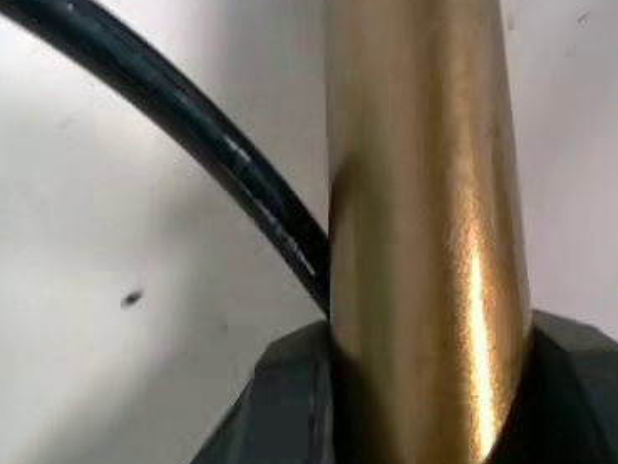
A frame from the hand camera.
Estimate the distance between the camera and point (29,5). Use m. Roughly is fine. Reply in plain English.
Looking through the camera, point (29,5) is about 0.08 m away.
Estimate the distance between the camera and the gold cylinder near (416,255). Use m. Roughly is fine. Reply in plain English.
Looking through the camera, the gold cylinder near (416,255) is about 0.08 m away.
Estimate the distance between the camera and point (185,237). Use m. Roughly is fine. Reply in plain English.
Looking through the camera, point (185,237) is about 0.12 m away.
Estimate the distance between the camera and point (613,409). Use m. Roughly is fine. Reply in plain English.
Looking through the camera, point (613,409) is about 0.06 m away.
